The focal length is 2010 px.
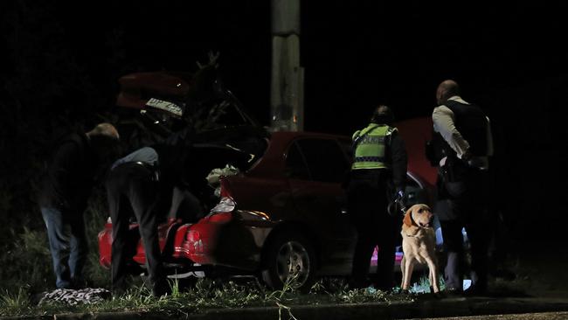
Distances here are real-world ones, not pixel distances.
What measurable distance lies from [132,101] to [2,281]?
282 cm

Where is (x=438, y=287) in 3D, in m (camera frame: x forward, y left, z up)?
(17.44, -1.34, -1.10)

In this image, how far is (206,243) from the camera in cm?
1708

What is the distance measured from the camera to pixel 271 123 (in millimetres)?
21969

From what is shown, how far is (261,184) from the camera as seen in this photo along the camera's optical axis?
59.0ft

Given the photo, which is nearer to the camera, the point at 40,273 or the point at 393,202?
the point at 393,202

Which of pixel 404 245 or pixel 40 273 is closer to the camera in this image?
pixel 404 245

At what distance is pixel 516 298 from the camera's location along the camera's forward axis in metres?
17.9

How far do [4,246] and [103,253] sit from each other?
505 cm

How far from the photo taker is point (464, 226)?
18.2 meters

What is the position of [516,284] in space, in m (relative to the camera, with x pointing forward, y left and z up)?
(21.08, -2.44, -1.30)

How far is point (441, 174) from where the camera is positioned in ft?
59.4

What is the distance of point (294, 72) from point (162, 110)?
3928mm

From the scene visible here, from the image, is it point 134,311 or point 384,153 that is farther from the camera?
point 384,153

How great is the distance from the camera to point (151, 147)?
58.1 feet

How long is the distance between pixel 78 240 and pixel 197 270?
212 cm

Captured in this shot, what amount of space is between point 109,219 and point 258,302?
3.51 metres

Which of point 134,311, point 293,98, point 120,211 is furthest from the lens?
point 293,98

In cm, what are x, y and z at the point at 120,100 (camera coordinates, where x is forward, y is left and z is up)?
(1895, 154, 56)

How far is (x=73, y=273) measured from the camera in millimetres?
19562

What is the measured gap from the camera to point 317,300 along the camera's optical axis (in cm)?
1644

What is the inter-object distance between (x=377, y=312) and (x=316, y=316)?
0.69 meters

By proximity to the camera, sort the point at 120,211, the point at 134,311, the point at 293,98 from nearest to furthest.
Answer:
the point at 134,311, the point at 120,211, the point at 293,98
